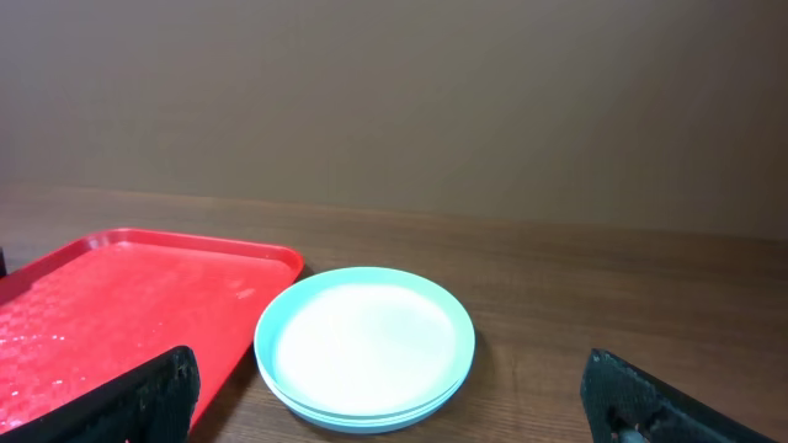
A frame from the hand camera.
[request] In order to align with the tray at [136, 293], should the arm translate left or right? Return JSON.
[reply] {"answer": "left"}
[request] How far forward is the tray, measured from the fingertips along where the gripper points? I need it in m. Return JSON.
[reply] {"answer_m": 0.27}
